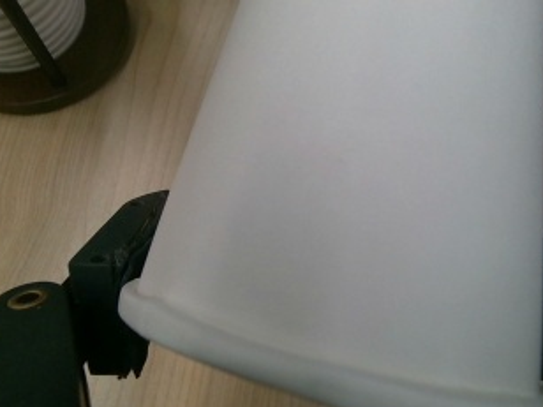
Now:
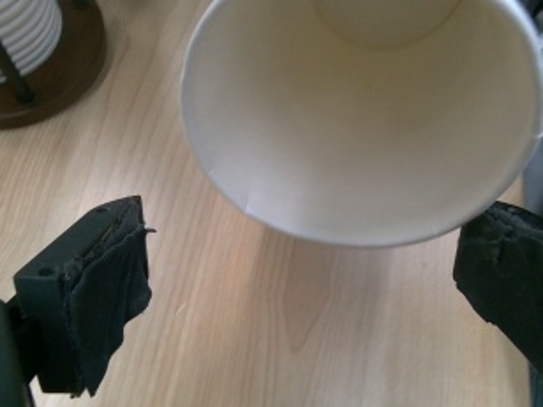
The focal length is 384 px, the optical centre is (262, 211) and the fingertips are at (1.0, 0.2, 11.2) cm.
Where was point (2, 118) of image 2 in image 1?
[39, 103]
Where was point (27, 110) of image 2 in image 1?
[61, 93]
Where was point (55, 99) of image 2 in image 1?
[86, 81]
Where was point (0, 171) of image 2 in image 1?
[42, 154]
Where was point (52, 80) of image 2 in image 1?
[81, 62]
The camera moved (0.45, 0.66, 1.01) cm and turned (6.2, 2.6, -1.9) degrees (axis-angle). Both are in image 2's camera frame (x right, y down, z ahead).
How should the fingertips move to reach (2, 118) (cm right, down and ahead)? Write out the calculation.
Same point in image 1: (39, 103)
Lens distortion: small
Corrected for the turn = (39, 103) rotated by (-6.2, -2.6, 1.9) degrees = (24, 137)
Parallax in x = 24 - 2 = 22 px
Pixels from centre = 24 - 262 = -238 px
Depth = (focal length * move right - pixels from centre * move ahead) / parallax = (384 * 0.45 - (-238) * 1.01) / 22 = (172.8 - (-240.38)) / 22 = 413.18 / 22 = 18.8 cm
Right of the camera ~ -12.9 cm
Down from the camera ~ -4.6 cm
From the fingertips = (right, down, depth) - fingertips = (-12.9, -4.6, 18.8) - (1.0, 0.2, 11.2) = (-13.9, -4.8, 7.6) cm
Between the fingers? no
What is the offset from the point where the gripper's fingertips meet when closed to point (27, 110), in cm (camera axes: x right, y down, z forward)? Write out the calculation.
Same point in image 1: (61, 93)
Lens distortion: small
Corrected for the turn = (61, 93) rotated by (-6.2, -2.6, 1.9) degrees = (48, 128)
Parallax in x = 48 - 27 = 21 px
Pixels from centre = 48 - 262 = -214 px
Depth = (focal length * move right - pixels from centre * move ahead) / parallax = (384 * 0.45 - (-214) * 1.01) / 21 = (172.8 - (-216.14)) / 21 = 388.94 / 21 = 18.5 cm
Right of the camera ~ -11.5 cm
Down from the camera ~ -4.9 cm
From the fingertips = (right, down, depth) - fingertips = (-11.5, -4.9, 18.5) - (1.0, 0.2, 11.2) = (-12.5, -5.1, 7.3) cm
Between the fingers? no
